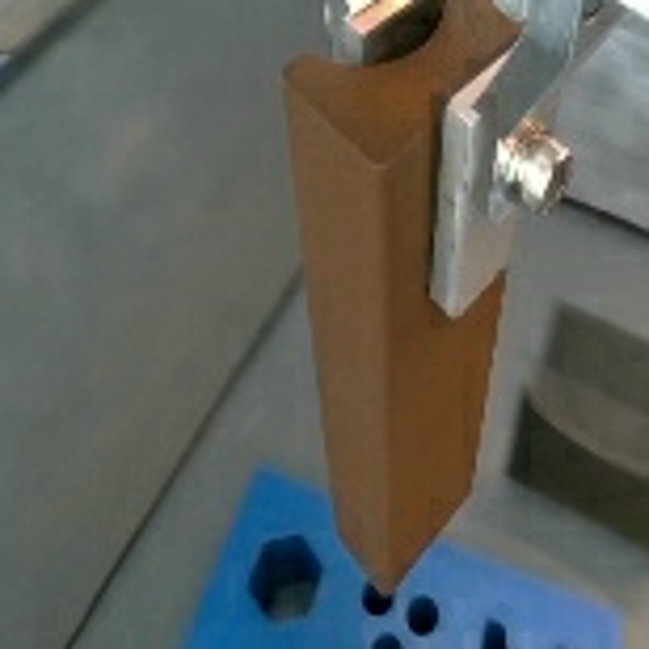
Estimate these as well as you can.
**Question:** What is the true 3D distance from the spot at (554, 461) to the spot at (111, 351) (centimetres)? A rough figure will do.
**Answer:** ~30 cm

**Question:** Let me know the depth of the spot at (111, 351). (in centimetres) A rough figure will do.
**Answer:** ~46 cm

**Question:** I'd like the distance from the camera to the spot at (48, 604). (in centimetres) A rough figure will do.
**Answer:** ~42 cm

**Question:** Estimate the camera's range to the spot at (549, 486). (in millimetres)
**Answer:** ~440 mm

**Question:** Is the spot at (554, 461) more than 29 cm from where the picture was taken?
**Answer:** Yes

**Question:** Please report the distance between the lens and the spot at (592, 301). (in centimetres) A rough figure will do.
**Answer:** ~53 cm

